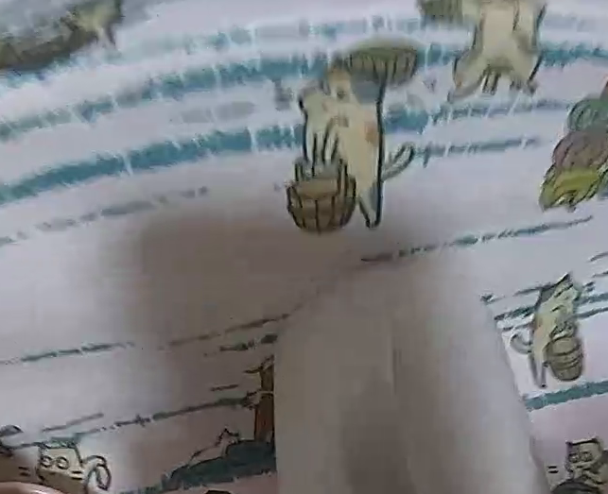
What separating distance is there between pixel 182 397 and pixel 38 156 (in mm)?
108

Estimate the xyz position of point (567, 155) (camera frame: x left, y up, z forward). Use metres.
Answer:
(-0.080, 0.031, 0.166)

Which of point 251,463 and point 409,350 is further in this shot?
point 251,463

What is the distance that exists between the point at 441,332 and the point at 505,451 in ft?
0.127

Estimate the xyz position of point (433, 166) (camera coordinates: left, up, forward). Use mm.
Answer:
(-35, 23, 159)

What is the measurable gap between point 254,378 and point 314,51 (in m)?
0.121

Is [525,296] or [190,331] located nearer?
[190,331]

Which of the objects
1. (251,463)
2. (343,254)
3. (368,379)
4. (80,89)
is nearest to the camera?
(80,89)

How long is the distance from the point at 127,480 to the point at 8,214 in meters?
0.119

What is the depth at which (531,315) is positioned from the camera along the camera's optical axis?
0.220 metres

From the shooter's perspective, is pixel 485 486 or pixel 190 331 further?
pixel 190 331

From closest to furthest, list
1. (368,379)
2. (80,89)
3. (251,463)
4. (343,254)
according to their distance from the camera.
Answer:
(80,89), (368,379), (343,254), (251,463)

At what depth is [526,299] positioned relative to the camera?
0.212m

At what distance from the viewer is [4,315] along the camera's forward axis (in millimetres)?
154

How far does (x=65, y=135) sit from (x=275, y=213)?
2.36 inches

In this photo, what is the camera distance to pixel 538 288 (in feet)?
0.689

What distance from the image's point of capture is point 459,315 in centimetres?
16.3

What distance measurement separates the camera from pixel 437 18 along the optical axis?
0.132 metres

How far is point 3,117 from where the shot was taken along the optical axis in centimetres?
11.9

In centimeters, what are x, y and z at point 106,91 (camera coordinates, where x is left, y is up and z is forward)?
(4.5, 3.6, 12.3)

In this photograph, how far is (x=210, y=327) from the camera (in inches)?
7.13

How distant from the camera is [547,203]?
0.584 ft

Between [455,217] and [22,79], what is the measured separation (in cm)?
12.7
